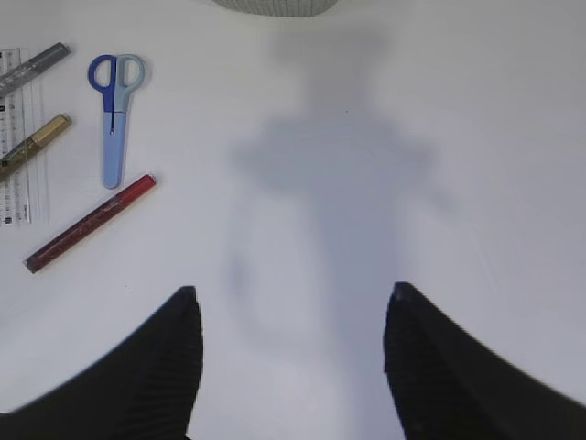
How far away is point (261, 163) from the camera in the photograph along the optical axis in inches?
4.54

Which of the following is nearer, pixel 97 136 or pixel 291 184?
pixel 291 184

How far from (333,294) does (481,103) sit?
0.358 metres

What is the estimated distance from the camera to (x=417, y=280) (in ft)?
1.265

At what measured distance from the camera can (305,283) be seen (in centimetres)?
9.5

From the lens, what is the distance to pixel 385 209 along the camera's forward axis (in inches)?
5.13

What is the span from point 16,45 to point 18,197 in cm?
14.4

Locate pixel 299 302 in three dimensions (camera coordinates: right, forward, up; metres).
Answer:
(0.001, 0.092, -0.020)

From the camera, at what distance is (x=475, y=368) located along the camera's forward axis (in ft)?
0.256

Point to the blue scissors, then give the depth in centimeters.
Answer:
(114, 120), 40.7 centimeters

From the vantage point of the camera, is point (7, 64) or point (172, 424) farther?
point (7, 64)

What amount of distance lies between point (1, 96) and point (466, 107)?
419mm

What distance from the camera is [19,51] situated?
422 millimetres

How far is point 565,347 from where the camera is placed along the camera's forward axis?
14.77 inches

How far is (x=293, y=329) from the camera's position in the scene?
0.290 feet

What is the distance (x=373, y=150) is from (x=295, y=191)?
0.965 feet

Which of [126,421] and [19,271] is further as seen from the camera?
[19,271]

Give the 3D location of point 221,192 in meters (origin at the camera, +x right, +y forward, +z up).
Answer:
(-0.019, 0.118, 0.003)
